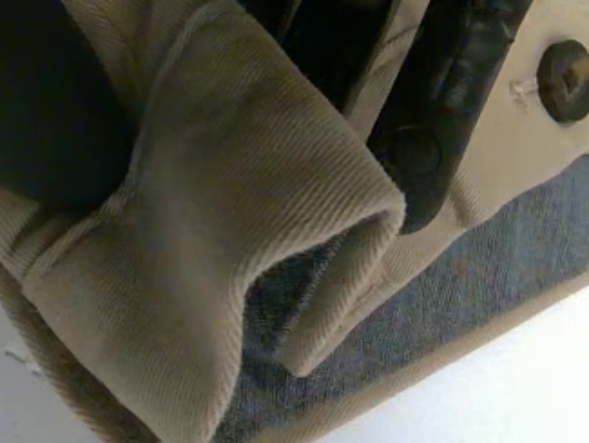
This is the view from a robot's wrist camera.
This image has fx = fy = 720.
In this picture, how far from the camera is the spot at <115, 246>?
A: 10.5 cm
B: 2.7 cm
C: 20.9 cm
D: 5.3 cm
A
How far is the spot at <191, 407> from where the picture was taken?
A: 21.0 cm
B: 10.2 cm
B
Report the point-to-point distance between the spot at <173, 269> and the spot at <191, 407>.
2.0 cm.
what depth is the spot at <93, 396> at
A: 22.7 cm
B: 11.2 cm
B
